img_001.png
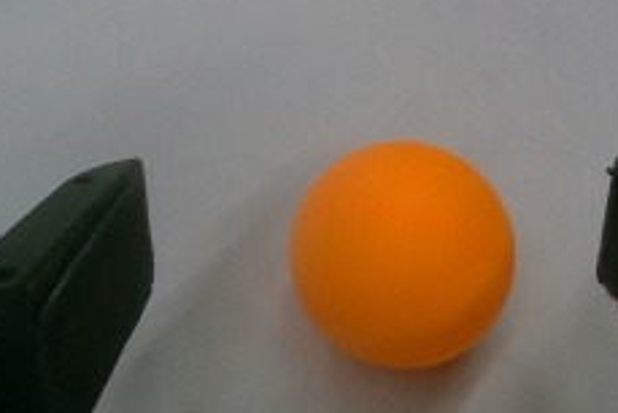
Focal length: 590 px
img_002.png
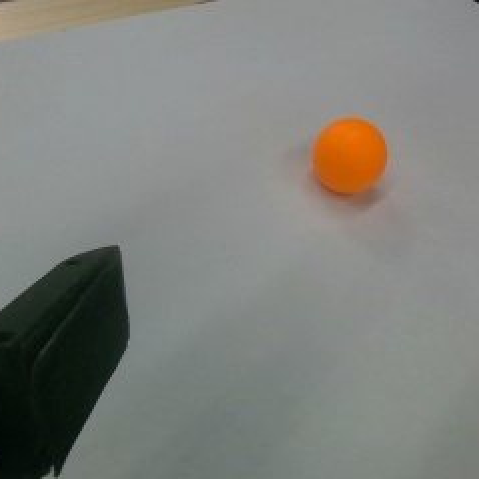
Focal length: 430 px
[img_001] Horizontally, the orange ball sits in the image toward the right.
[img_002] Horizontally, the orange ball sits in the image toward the right.
